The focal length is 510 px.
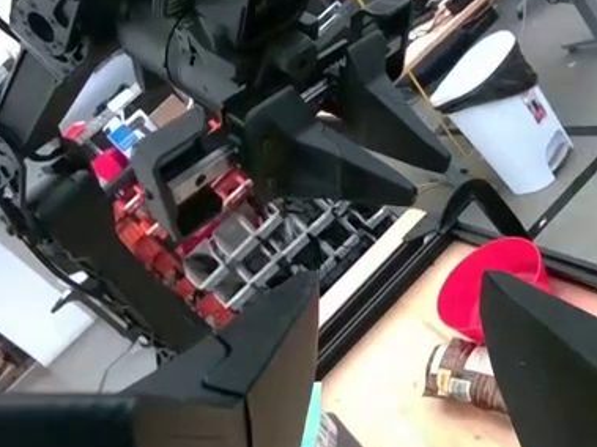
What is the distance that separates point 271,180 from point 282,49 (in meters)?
0.07

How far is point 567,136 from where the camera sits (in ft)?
7.59

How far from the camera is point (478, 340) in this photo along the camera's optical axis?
47.8cm

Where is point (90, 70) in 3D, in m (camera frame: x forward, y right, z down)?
(0.336, -0.132, -0.099)

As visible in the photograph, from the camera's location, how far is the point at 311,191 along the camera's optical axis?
249 mm

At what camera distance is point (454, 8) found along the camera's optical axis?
2251 mm

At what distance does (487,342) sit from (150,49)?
262mm

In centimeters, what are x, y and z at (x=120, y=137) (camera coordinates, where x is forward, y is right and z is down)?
(222.6, -74.7, -36.6)

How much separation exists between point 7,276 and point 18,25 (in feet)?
16.94

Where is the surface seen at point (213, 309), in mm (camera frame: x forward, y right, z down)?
(2658, -422, 434)

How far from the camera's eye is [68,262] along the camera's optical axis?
1.766ft

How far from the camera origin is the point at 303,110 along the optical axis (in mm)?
235

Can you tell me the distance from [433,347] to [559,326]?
1.678 feet

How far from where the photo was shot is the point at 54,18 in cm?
30.2

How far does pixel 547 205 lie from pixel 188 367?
2.25m

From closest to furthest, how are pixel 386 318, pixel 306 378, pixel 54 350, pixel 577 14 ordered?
pixel 306 378
pixel 386 318
pixel 577 14
pixel 54 350

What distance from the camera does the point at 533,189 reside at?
2.18 meters

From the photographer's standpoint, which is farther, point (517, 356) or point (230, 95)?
point (230, 95)

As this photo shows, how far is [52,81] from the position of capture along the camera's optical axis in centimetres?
37.1

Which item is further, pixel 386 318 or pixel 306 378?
pixel 386 318

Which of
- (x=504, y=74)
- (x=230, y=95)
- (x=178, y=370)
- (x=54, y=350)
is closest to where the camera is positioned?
(x=178, y=370)

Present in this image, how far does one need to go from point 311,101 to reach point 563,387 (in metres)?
0.22

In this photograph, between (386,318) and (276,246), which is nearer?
(386,318)
